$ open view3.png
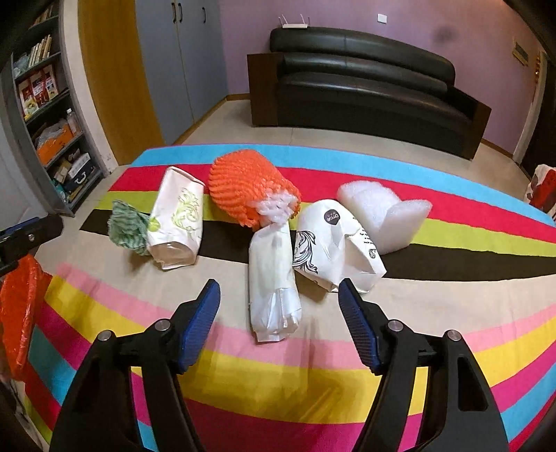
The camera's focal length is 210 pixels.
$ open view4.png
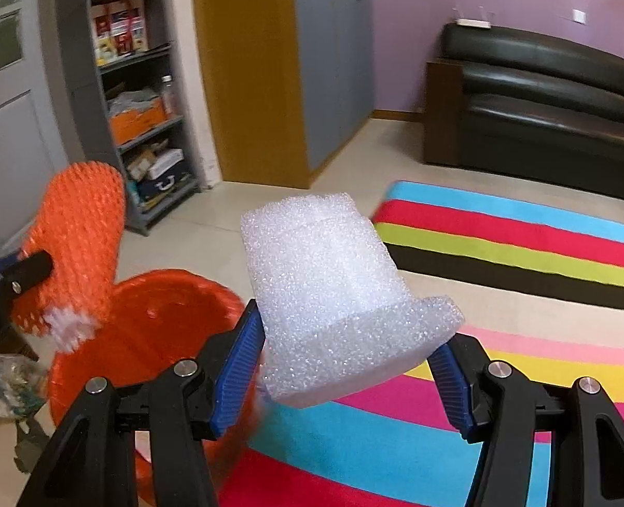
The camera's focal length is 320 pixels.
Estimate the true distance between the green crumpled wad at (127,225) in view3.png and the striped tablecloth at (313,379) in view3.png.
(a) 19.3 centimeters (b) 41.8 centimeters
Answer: (a)
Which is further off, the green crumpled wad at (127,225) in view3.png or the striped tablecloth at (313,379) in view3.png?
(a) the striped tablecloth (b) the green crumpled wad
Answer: (b)
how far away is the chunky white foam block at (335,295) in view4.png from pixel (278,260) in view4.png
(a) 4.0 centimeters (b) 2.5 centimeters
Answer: (b)
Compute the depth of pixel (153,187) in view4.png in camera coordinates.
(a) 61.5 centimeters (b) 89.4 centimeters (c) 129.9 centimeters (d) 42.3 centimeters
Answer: (c)
